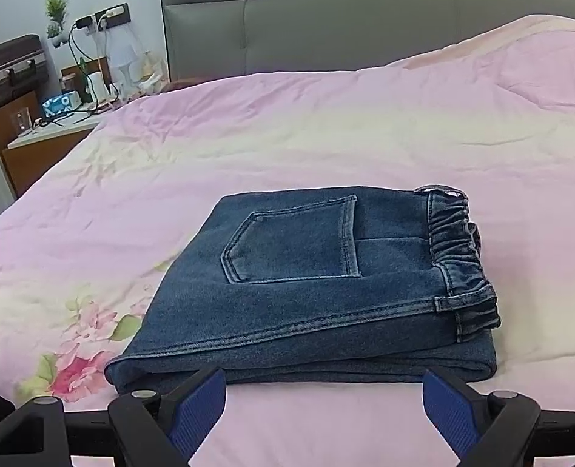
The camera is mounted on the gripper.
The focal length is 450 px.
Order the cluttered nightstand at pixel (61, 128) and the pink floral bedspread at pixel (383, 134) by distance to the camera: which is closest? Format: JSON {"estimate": "pink floral bedspread"}
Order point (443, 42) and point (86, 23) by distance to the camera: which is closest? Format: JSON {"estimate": "point (443, 42)"}
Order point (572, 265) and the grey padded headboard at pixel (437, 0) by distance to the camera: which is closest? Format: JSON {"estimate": "point (572, 265)"}
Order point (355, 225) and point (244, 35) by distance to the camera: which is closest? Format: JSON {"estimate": "point (355, 225)"}
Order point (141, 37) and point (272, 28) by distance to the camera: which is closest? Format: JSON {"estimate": "point (272, 28)"}
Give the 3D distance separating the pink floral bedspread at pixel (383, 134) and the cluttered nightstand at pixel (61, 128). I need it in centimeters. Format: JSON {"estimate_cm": 122.2}
